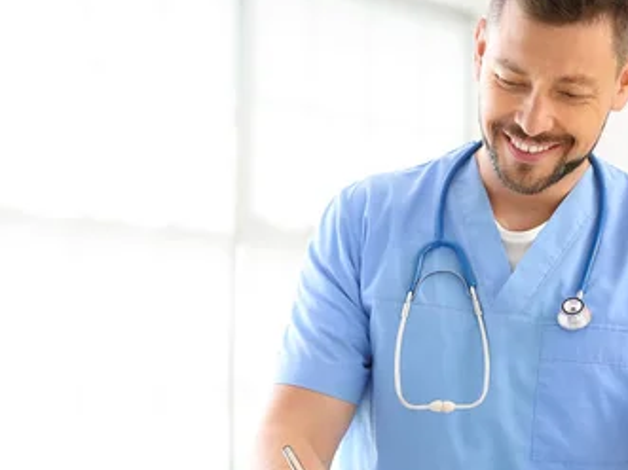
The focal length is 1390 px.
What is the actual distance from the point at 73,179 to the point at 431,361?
276 centimetres

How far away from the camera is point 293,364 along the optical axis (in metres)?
1.78

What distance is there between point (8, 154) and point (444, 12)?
2.38 metres

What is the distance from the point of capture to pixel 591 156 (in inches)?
74.0

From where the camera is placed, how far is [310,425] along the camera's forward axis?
5.74 ft

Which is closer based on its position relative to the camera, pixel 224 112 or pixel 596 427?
pixel 596 427

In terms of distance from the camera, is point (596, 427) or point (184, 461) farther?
point (184, 461)

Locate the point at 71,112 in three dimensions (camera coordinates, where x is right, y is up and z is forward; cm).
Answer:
(-75, 38, 437)

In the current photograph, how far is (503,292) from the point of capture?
5.91 ft

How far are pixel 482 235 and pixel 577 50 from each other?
301mm

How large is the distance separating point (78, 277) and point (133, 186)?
37 centimetres

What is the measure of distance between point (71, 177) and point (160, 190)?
37 centimetres

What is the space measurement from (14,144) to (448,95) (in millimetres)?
2282

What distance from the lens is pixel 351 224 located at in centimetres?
191

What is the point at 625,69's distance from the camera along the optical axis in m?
1.81

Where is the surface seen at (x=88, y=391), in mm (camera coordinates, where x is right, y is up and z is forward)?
(-708, -492, 4397)

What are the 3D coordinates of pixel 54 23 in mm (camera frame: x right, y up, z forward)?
(-796, 648, 4340)

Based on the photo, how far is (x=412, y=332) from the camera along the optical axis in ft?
5.96

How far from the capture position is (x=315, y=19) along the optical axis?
528cm

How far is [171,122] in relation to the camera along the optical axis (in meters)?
4.68

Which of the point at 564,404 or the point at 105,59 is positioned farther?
the point at 105,59
